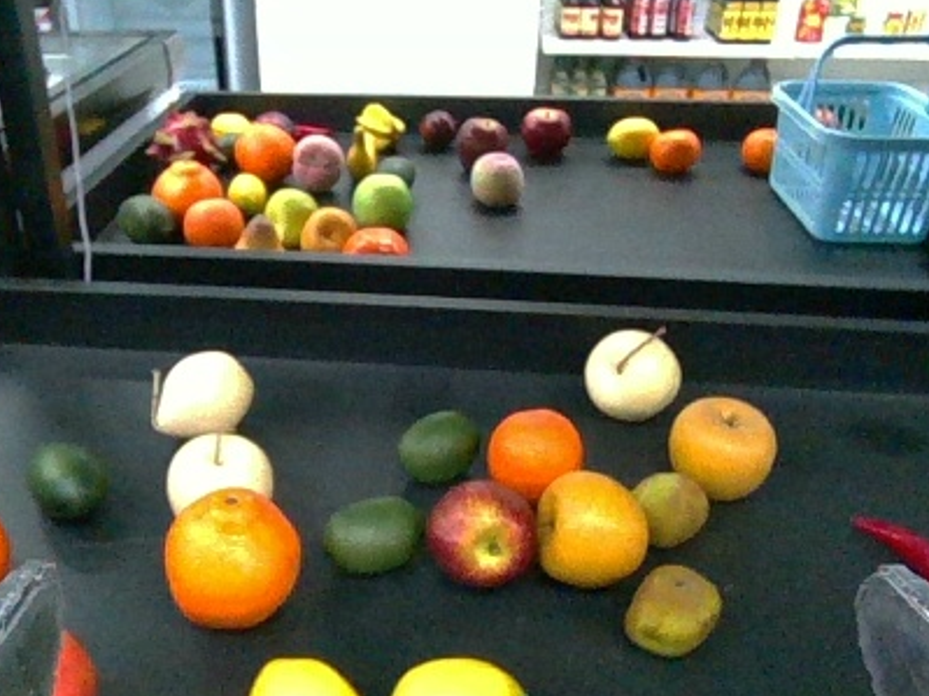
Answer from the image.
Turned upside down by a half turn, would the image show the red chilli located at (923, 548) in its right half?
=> no
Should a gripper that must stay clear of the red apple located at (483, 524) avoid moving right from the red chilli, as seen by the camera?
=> no
